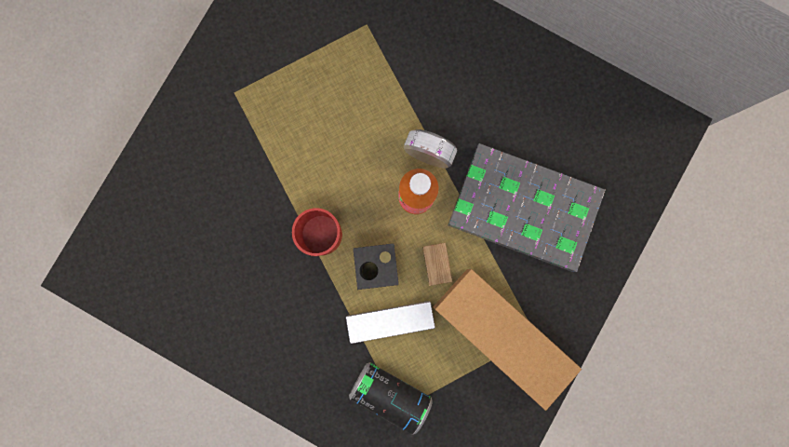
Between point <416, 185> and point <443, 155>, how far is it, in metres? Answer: 0.112 meters.
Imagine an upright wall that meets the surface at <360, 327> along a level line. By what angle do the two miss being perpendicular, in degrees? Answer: 0 deg.
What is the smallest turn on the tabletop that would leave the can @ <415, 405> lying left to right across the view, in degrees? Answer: 29 deg.
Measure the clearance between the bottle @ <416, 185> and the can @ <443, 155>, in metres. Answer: 0.030 meters.
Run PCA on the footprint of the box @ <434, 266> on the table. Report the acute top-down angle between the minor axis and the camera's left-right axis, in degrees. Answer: 11 deg.
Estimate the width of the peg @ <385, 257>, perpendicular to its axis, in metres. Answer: 0.018 meters.
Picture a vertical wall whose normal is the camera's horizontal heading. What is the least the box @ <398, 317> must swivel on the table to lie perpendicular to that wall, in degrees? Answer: 79 deg.
